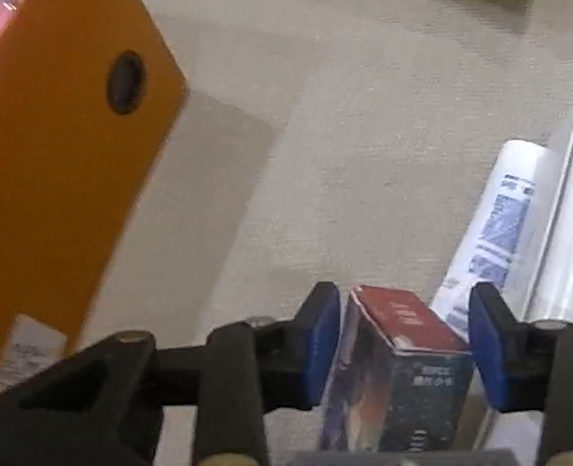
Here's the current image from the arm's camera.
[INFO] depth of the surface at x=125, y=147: 25.8 centimeters
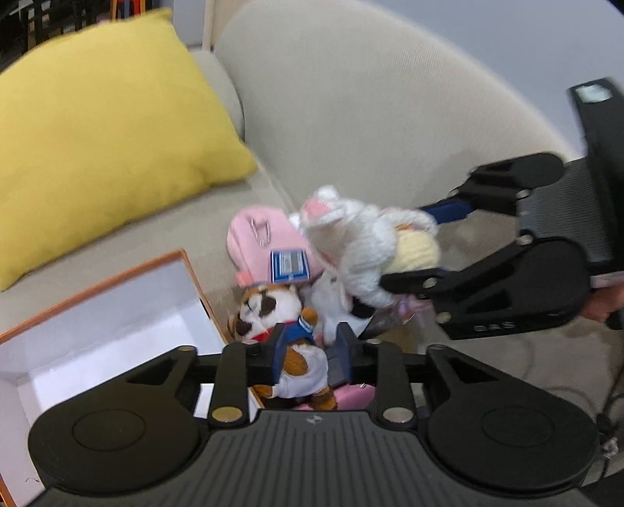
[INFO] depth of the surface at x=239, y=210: 34.1 centimeters
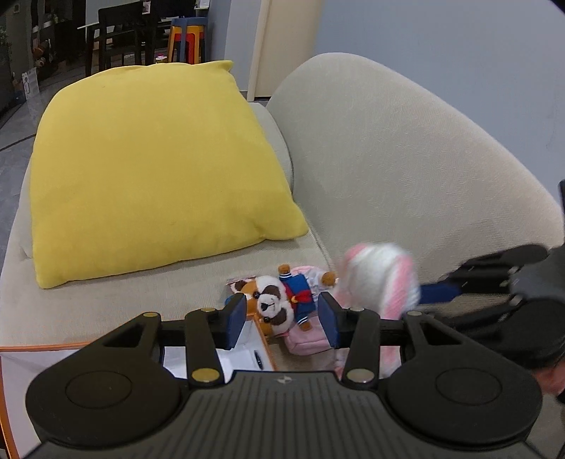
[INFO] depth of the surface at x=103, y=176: 25.7 centimeters
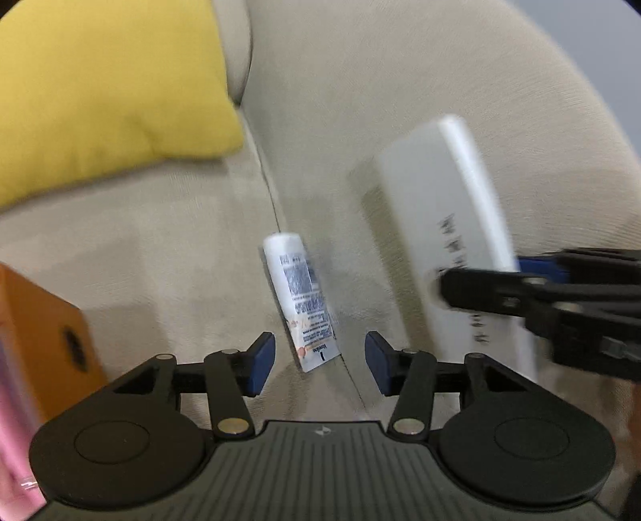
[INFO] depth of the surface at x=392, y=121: 18.3 centimeters
